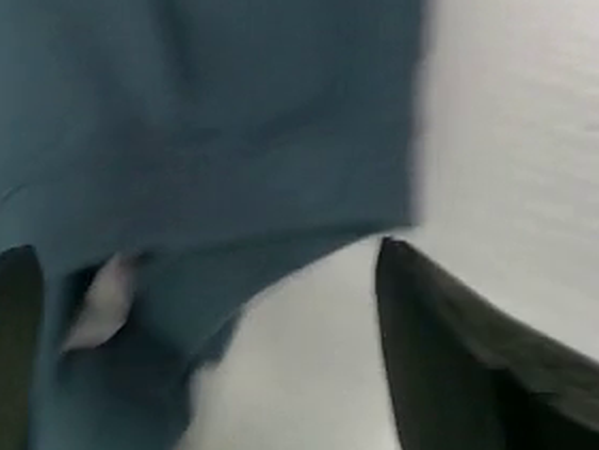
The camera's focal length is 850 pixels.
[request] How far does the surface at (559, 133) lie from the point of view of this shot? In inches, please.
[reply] ~8.4 in
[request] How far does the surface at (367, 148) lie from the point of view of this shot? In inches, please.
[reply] ~8.9 in
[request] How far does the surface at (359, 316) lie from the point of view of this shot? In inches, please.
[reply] ~9.2 in
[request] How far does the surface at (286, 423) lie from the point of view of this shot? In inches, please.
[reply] ~9.6 in
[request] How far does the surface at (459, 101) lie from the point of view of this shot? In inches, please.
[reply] ~8.6 in
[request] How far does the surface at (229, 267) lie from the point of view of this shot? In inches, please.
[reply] ~9.3 in
